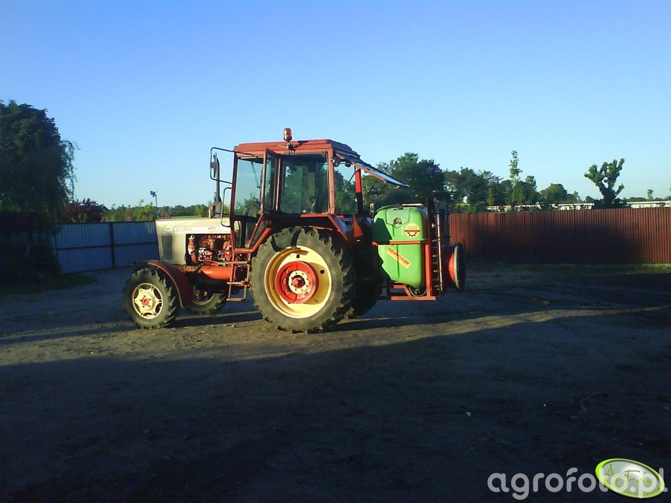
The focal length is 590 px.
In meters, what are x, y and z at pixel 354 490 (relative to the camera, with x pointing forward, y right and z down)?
(3.80, 0.12, 1.54)

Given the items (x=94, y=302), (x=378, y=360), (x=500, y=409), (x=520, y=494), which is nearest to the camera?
(x=520, y=494)

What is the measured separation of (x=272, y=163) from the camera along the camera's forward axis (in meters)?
9.23

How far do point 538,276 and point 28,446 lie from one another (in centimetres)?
1545

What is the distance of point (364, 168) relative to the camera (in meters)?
8.98

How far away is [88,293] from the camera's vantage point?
16328 mm

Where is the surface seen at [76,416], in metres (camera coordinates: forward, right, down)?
(5.32, -2.33, 1.48)

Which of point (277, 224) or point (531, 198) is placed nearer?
point (277, 224)

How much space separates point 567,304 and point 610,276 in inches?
236

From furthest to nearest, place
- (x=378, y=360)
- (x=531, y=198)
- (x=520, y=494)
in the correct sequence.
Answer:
(x=531, y=198), (x=378, y=360), (x=520, y=494)

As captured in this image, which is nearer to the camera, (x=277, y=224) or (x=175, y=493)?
(x=175, y=493)

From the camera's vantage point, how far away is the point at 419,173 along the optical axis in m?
27.7

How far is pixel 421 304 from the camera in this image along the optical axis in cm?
1222

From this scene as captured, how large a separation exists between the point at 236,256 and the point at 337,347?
8.43 ft

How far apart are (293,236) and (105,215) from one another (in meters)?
32.6

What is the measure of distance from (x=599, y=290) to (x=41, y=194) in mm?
22510

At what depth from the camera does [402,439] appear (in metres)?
4.64

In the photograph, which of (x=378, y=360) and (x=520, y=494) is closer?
(x=520, y=494)

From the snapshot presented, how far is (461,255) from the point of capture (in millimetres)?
9703

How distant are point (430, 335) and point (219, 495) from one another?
546cm

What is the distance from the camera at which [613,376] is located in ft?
20.6

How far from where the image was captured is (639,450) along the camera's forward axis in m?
4.33

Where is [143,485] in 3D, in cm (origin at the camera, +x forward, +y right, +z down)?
(393, -128, 156)
